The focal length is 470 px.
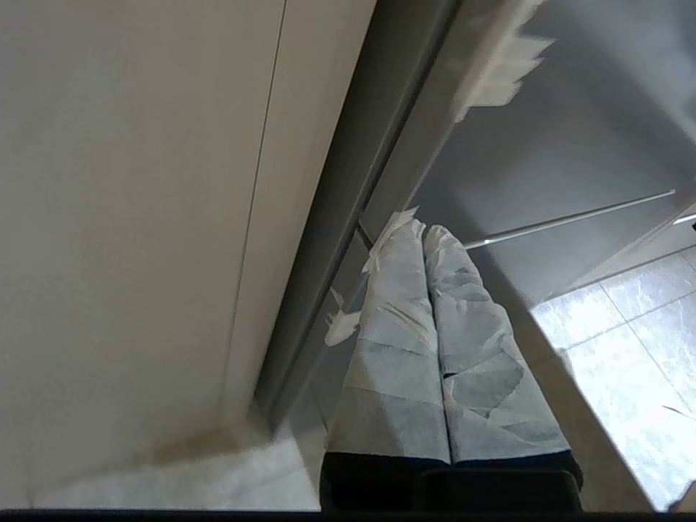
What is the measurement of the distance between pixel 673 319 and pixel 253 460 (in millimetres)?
1484

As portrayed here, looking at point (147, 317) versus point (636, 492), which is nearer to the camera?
point (147, 317)

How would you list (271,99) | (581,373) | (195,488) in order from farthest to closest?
(581,373), (195,488), (271,99)

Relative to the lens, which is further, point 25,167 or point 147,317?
point 147,317

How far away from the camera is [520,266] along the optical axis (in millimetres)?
688

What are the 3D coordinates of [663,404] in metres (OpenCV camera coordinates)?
(0.994, 0.452, 1.412)

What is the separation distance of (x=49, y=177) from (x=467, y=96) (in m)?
0.309

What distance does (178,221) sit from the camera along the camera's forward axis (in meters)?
0.463

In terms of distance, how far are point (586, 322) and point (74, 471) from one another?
1478 mm

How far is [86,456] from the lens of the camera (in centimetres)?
90.2

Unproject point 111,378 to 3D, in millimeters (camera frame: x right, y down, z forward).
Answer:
(-330, 164, 677)

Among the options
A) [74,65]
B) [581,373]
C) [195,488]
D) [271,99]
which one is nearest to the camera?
[74,65]

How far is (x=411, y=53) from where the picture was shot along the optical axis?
335mm

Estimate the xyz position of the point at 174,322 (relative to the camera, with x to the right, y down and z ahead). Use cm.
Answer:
(-22.2, 7.9, 61.8)

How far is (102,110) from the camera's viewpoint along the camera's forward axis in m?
0.338

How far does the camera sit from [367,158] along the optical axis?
429mm

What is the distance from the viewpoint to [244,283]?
2.007 ft

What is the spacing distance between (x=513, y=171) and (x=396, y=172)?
0.111 metres

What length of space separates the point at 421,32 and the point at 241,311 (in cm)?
46.0

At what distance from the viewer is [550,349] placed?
57.69 inches

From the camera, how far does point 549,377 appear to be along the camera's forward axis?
1.410 meters

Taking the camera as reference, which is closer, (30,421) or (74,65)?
(74,65)

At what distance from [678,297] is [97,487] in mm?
1876
